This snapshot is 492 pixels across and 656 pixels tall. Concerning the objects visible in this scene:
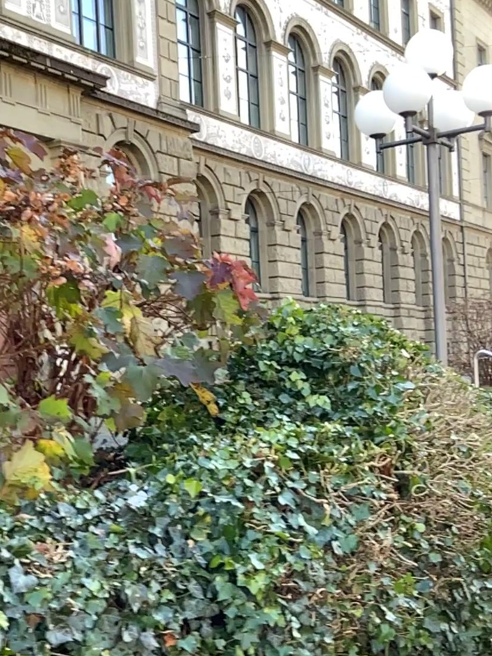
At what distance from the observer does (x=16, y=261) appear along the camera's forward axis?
9.98 ft

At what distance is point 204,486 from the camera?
3067 mm

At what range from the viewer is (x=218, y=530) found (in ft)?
9.85

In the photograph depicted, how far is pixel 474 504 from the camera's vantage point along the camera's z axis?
443 centimetres

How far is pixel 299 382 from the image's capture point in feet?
13.3

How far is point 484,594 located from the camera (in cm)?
434

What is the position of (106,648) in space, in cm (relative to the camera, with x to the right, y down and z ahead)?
(-35, 80, 236)

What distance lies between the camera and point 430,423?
4.39m

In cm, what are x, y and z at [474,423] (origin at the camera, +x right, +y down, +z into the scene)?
(119, 50, 499)

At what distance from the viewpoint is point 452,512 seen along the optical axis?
13.4 ft

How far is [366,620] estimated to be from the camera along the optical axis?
133 inches

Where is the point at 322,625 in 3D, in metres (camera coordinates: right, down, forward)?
(0.25, 0.97, 3.10)
